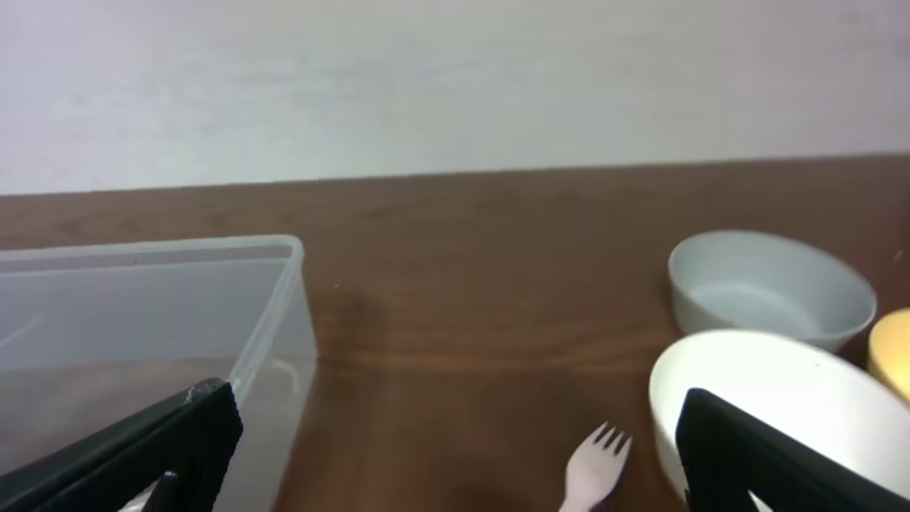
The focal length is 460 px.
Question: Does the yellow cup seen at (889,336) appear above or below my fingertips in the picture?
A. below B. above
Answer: B

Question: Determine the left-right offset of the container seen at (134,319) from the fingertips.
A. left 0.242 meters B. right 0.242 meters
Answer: A

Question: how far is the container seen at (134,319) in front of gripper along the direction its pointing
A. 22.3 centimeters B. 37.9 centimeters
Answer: A

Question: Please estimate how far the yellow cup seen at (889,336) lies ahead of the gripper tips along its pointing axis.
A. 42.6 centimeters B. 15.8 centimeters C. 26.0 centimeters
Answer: B

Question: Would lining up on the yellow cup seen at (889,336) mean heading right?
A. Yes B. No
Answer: A

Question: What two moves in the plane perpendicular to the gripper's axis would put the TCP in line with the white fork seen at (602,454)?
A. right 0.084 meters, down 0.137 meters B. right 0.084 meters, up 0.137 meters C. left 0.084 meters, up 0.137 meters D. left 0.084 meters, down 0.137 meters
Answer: A

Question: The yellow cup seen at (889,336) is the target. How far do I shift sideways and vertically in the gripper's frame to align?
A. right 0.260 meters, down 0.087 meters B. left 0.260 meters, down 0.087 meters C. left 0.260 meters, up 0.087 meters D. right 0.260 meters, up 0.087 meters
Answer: A

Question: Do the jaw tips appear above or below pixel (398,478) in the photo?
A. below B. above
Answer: B

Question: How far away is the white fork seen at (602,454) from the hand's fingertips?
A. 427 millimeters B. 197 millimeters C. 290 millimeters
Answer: B

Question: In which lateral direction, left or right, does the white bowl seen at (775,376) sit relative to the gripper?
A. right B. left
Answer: A

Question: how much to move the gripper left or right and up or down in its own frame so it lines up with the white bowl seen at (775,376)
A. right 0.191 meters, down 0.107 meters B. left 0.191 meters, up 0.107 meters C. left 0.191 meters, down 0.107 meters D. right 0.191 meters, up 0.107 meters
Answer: A

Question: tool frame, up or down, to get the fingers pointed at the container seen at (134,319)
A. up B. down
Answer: B

